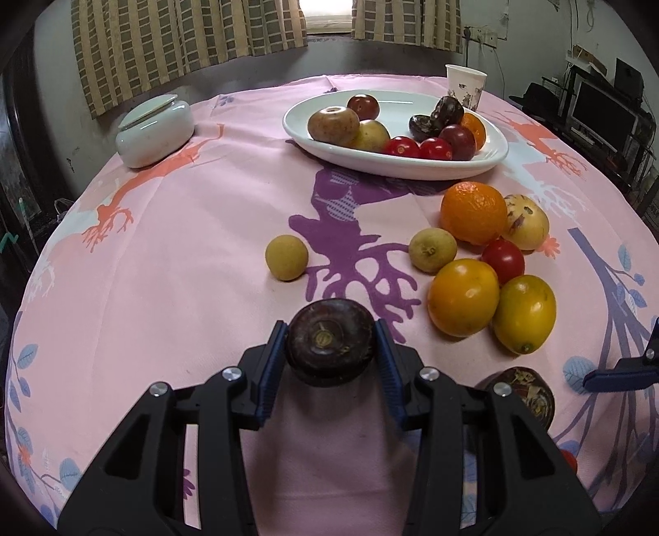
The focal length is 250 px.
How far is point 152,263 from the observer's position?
162 millimetres

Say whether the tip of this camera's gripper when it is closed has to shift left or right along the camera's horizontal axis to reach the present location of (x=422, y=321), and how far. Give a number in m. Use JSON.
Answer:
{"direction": "right", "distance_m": 0.050}

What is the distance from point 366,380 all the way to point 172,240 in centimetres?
17.5

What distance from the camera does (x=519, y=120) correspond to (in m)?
0.320

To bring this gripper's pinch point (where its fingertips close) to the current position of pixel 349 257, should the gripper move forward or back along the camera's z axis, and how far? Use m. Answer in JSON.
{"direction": "forward", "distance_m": 0.026}

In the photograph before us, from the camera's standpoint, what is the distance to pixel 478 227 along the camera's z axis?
0.133 metres

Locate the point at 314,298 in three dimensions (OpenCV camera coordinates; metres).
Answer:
(-0.008, 0.020, 0.140)

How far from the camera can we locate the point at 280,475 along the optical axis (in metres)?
0.081

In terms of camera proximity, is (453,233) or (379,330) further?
(453,233)

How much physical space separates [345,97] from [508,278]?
1.070 feet

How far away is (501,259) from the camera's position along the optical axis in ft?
0.410

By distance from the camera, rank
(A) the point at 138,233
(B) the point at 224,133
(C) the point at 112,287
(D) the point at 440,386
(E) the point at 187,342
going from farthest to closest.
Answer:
1. (B) the point at 224,133
2. (A) the point at 138,233
3. (C) the point at 112,287
4. (E) the point at 187,342
5. (D) the point at 440,386

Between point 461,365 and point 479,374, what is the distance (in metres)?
0.012

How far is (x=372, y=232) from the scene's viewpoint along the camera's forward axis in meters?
0.168

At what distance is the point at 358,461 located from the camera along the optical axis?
85 millimetres

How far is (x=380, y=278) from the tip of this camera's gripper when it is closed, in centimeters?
4.1

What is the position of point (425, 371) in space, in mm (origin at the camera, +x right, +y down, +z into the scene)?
(33, 38, 77)

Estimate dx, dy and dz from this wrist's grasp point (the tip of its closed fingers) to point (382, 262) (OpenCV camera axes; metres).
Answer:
(0.033, -0.034, 0.022)

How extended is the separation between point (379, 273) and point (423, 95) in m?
0.324

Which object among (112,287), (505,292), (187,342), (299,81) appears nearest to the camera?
(505,292)

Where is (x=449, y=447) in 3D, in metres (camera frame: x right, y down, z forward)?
(0.030, 0.047, 0.045)

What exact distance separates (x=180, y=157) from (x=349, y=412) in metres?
0.339

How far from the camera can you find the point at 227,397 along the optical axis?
6.5cm

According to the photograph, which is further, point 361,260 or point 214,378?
point 361,260

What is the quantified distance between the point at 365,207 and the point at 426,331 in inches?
4.02

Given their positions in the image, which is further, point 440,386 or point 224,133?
point 224,133

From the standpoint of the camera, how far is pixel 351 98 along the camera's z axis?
0.267 metres
